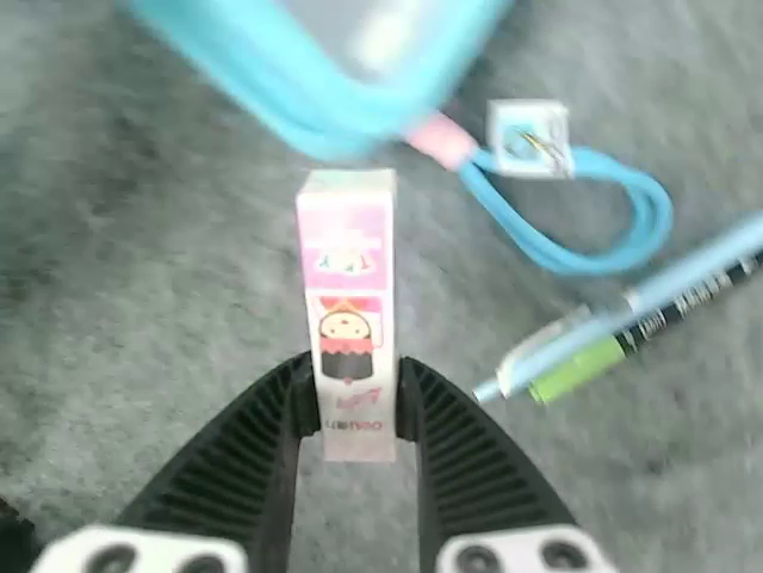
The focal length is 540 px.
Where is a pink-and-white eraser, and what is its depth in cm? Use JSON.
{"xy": [347, 275], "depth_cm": 10.9}
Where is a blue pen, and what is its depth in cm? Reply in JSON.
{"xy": [678, 293], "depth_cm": 22.3}
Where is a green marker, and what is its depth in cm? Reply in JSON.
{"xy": [584, 365], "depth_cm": 22.7}
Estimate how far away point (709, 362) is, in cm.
23.3
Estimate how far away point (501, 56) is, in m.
0.203
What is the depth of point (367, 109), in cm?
18.5
